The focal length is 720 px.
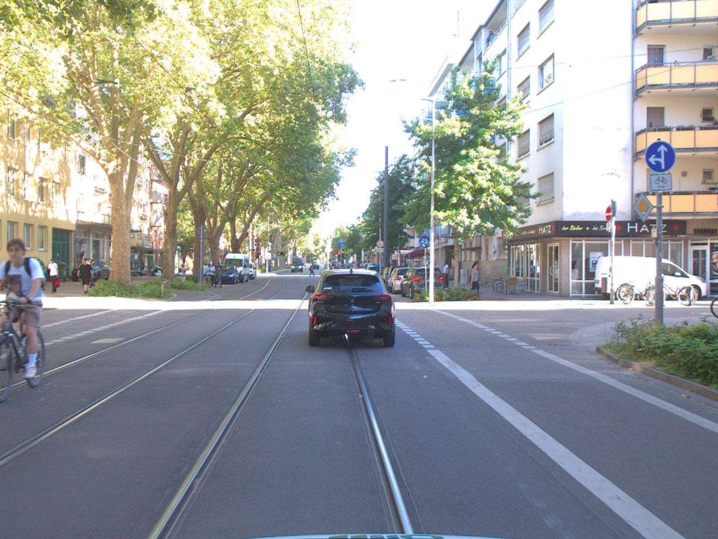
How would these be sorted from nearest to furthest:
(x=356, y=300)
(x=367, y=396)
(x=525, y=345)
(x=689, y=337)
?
(x=367, y=396), (x=689, y=337), (x=356, y=300), (x=525, y=345)

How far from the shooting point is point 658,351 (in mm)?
11877

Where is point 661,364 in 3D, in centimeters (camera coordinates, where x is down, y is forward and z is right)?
(140, 1128, 467)

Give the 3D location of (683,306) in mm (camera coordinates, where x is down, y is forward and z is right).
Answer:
(1297, 27211, 12094)

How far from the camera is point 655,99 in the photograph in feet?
112

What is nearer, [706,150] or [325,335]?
[325,335]

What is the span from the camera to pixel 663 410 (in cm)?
836

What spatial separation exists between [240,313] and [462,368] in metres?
13.8

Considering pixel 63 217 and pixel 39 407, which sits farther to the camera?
pixel 63 217

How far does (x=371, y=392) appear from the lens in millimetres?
8869

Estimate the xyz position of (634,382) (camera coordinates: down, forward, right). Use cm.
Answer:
(152, 1033, 390)

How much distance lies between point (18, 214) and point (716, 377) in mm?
48110

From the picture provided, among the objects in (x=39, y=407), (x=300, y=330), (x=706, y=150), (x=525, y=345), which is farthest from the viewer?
(x=706, y=150)

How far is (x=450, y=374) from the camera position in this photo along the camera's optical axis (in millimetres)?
10583

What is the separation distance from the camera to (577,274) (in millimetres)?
34892

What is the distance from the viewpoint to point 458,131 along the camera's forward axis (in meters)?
32.1

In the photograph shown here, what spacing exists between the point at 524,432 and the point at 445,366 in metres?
4.45

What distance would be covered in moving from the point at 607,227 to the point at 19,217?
126ft

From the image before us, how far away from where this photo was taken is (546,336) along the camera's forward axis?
53.1ft

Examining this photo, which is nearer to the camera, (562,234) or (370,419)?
(370,419)

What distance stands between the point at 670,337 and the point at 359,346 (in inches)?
217

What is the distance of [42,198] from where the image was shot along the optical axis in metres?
54.0

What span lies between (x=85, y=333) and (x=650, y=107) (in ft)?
91.0
